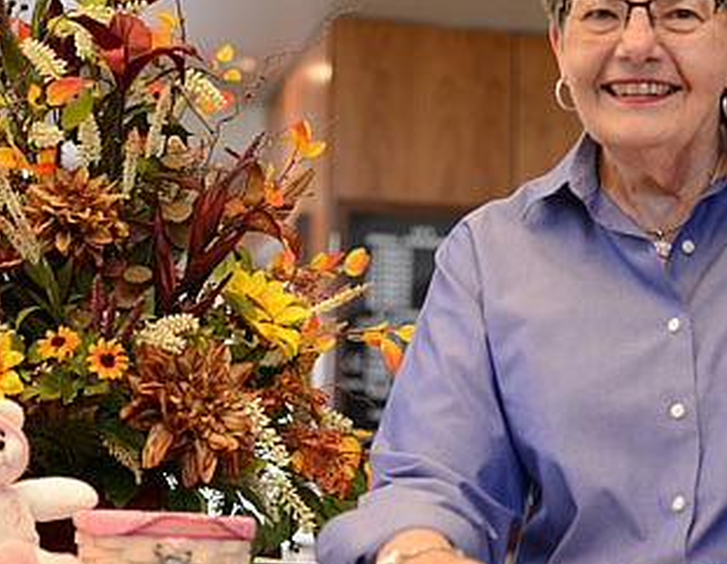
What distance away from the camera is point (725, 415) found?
54.9 inches

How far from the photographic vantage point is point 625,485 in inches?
54.5

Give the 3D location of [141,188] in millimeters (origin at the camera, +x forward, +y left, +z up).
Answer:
(1719, 225, 95)

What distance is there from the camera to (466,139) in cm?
654

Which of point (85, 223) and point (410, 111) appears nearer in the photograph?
point (85, 223)

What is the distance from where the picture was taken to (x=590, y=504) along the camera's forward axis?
54.8 inches

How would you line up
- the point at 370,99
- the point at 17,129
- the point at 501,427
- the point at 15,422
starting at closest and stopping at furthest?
1. the point at 15,422
2. the point at 501,427
3. the point at 17,129
4. the point at 370,99

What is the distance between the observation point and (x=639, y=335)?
1.43 meters

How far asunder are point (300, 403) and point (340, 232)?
15.4ft

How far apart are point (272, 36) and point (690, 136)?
5416 mm

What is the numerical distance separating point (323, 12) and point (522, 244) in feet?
16.8

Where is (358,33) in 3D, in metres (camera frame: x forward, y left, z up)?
(6.46, 0.02, 0.94)

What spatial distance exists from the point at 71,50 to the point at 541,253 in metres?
0.56

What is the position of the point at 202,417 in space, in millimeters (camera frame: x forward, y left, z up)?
(1534, 146, -123)

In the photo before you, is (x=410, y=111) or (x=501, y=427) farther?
(x=410, y=111)

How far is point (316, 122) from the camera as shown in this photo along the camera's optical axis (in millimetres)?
6521

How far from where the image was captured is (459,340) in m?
1.48

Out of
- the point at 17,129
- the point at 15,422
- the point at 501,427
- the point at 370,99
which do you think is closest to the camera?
the point at 15,422

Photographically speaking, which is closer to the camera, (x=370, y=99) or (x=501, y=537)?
(x=501, y=537)

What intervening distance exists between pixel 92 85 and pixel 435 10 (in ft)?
15.7

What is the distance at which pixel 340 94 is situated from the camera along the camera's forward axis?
6.42 metres

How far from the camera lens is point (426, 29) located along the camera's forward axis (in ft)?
21.6

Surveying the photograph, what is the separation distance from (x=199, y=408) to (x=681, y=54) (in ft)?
1.71
